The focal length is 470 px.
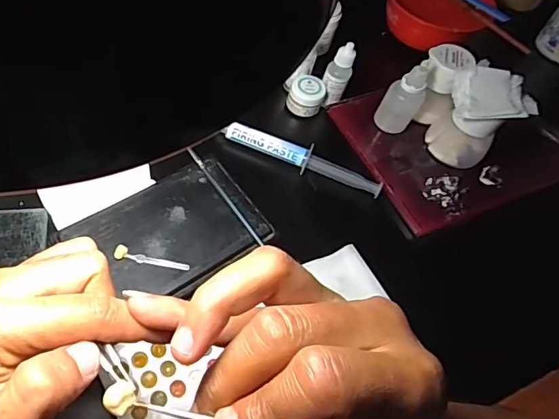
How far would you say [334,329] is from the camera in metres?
0.180

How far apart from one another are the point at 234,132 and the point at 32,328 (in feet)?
0.923

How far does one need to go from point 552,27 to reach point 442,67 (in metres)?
0.222

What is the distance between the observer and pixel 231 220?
1.226ft

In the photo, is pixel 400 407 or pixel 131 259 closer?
pixel 400 407

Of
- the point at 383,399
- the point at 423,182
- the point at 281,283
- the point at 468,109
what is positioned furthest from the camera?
the point at 423,182

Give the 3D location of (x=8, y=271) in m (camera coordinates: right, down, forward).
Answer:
(-0.122, 0.029, 0.196)

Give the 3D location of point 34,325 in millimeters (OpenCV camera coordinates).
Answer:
(-96, 46, 174)

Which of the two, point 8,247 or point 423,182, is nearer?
point 8,247

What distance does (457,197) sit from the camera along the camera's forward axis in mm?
438

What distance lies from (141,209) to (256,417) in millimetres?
228

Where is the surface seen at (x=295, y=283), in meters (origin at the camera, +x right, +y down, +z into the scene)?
(0.005, 0.028, 0.189)

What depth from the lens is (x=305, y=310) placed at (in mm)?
181

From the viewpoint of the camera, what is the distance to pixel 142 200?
14.41 inches

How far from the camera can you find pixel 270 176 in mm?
426

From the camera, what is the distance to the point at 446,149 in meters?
0.460

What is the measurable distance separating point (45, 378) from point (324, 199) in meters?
0.299

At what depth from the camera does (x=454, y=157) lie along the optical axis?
0.452 metres

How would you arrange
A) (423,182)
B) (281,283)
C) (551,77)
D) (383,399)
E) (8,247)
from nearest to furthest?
(383,399), (281,283), (8,247), (423,182), (551,77)

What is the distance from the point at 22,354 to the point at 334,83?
14.24 inches

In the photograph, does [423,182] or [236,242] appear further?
[423,182]

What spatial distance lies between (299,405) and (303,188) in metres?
0.275

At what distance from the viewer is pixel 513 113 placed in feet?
1.326
